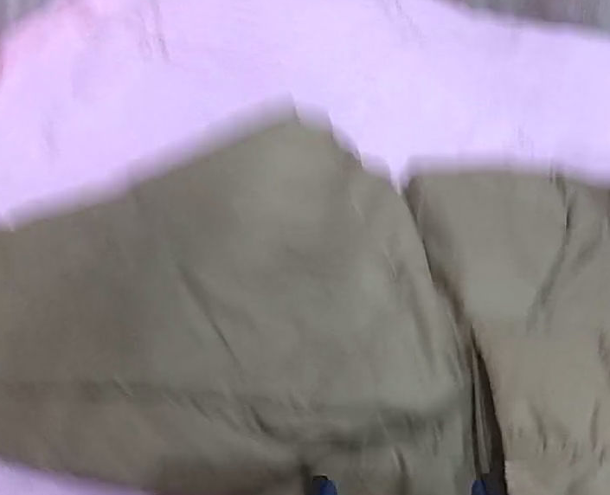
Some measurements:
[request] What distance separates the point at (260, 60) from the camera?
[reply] The point at (260, 60) sits about 15.1 inches away.
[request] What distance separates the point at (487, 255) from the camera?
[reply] The point at (487, 255) sits about 8.9 inches away.
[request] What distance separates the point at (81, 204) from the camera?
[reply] The point at (81, 204) sits about 11.3 inches away.
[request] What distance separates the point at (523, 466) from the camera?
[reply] The point at (523, 466) sits about 5.9 inches away.
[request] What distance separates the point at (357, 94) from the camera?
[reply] The point at (357, 94) sits about 14.3 inches away.
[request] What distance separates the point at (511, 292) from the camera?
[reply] The point at (511, 292) sits about 8.2 inches away.
